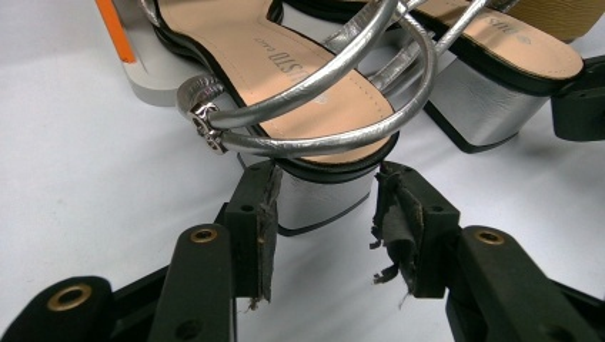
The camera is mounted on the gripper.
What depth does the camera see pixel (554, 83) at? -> Depth: 0.139 m.
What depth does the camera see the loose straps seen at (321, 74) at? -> Depth: 0.074 m.
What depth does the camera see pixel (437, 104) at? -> Depth: 0.182 m.
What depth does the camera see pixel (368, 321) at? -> Depth: 0.120 m.
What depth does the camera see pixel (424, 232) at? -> Depth: 0.074 m.
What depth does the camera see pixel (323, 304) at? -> Depth: 0.122 m.
